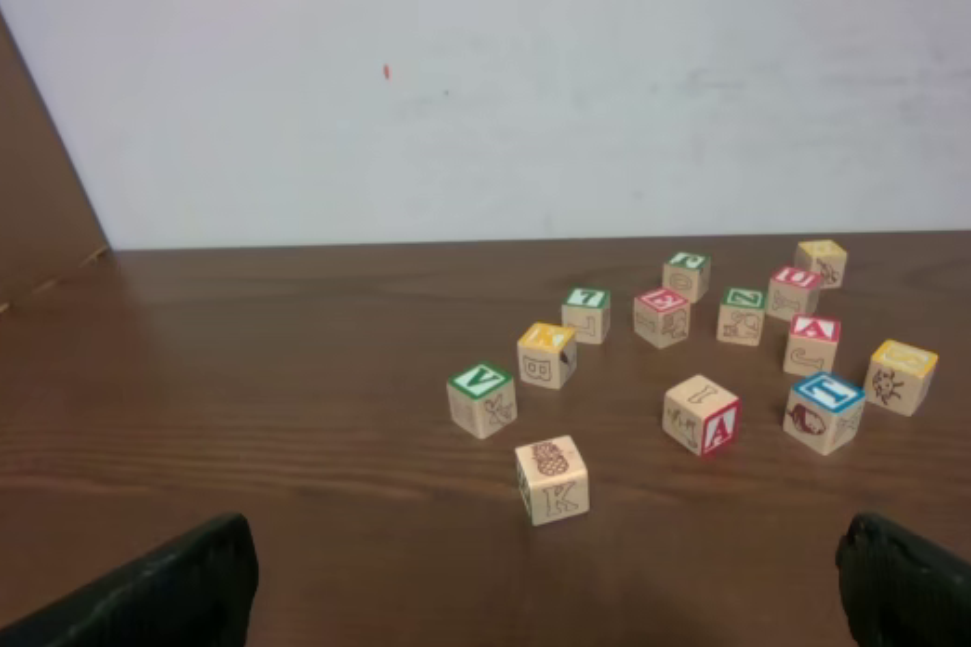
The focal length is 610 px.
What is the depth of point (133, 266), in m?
0.631
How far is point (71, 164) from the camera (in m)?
0.627
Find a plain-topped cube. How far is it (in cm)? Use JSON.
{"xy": [551, 467], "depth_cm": 29.9}
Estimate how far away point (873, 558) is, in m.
0.087
